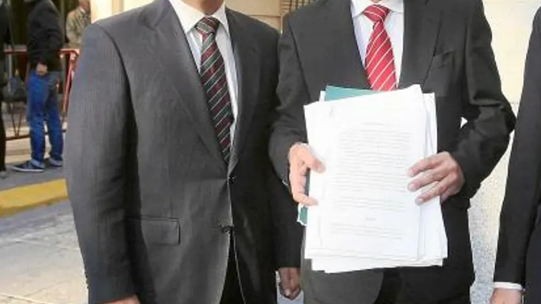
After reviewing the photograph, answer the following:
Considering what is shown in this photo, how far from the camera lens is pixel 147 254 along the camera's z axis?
2.68 meters

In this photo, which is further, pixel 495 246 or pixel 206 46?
pixel 495 246

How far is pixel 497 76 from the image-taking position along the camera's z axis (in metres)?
2.58

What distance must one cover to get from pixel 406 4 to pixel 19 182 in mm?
7362

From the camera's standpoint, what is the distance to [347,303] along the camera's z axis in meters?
2.51

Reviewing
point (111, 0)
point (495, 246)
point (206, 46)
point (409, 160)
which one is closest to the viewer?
point (409, 160)

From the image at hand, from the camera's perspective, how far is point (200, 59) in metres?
2.70

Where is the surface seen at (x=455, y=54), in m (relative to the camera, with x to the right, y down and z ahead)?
(0.52, -0.28, 2.48)

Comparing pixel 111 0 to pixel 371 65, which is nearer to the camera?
pixel 371 65

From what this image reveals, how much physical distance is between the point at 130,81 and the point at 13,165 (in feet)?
26.2

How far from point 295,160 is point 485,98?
591 mm

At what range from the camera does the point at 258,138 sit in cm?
271

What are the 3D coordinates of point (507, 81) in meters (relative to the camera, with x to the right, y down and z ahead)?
(1.37, -0.41, 5.06)

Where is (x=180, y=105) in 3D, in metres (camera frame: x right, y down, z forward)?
(-0.26, -0.14, 2.62)

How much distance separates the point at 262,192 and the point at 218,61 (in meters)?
0.42

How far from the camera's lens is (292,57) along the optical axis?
2.60 m

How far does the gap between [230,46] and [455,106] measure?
722mm

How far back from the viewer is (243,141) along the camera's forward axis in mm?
2672

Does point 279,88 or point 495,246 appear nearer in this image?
point 279,88

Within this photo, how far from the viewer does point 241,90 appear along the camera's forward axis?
268cm

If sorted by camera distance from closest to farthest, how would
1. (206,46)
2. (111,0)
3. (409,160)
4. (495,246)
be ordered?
(409,160)
(206,46)
(495,246)
(111,0)

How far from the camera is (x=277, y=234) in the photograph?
9.29ft

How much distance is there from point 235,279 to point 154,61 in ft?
2.27
